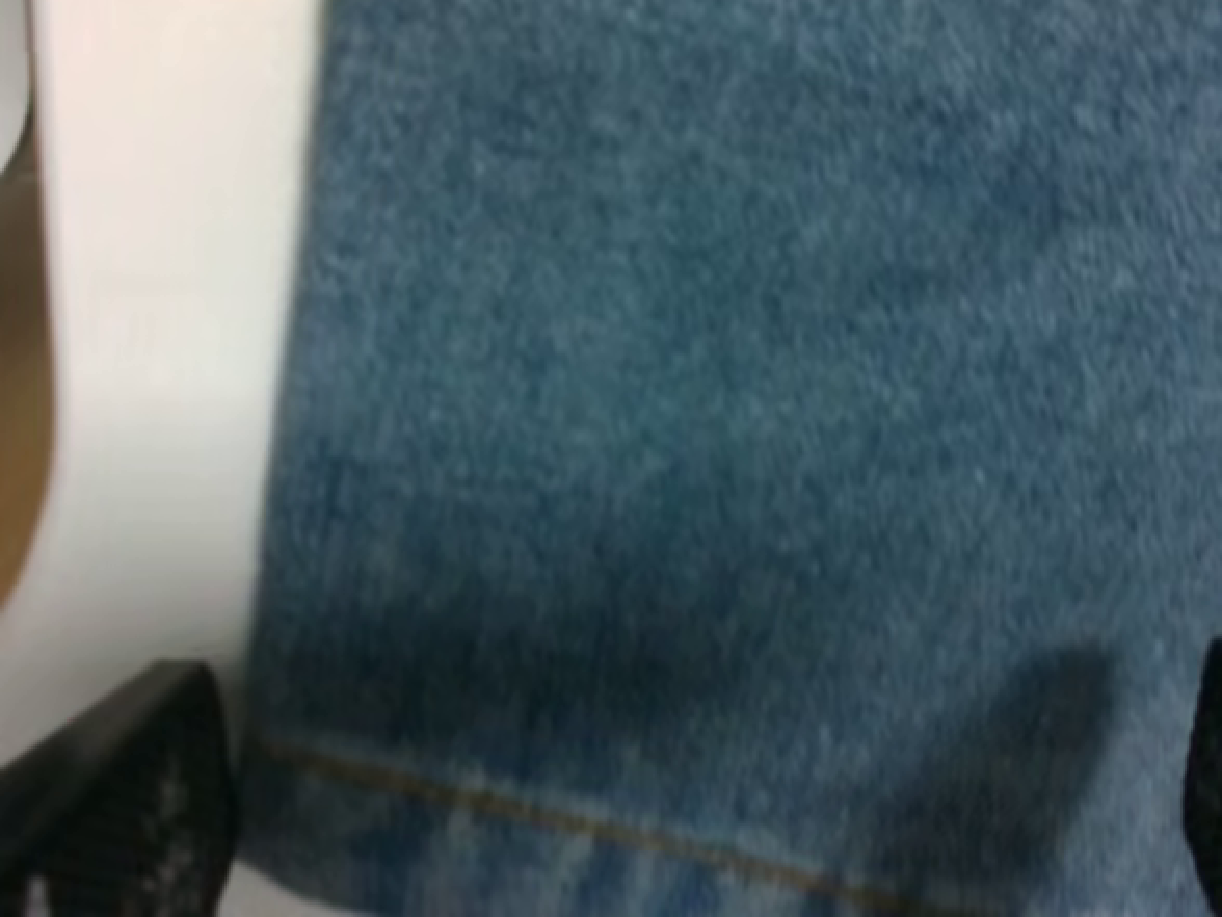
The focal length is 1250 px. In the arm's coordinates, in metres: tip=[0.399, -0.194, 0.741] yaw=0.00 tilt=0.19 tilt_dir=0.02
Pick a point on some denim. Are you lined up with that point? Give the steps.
Denim: at (790, 335)
Spot straight below the gripper: (684, 677)
Offset right in the picture ≈ 0.010 m
Offset up in the picture ≈ 0.037 m
Picture right, in the arm's axes = (cos(yaw), sin(yaw)) = (cos(0.00), sin(0.00)) = (1.000, 0.000)
Picture up, in the arm's axes = (-sin(yaw), cos(yaw)) = (0.000, 1.000)
Move = offset right × picture right + offset up × picture up = 0.010 × (1.000, 0.000) + 0.037 × (0.000, 1.000) = (0.010, 0.037) m
New position = tip + move = (0.399, -0.194) + (0.010, 0.037) = (0.409, -0.157) m
Distance to move = √(0.010² + 0.037²) = 0.038 m
Lined up (within 0.02 m)? 0.038 ≥ 0.02, so no
